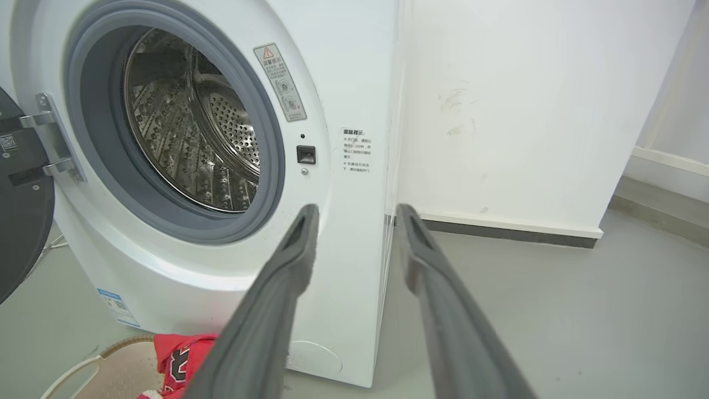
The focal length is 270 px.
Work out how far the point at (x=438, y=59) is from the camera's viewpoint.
Close to 76.2 cm.
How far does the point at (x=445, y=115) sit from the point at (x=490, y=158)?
Just about 19.7 cm.
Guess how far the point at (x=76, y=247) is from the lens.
Estimated at 51.0 cm.
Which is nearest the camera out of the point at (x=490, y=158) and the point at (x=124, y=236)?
The point at (x=124, y=236), by the look of it.
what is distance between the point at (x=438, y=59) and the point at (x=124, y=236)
Close to 84.7 cm.
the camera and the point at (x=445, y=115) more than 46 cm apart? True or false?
true
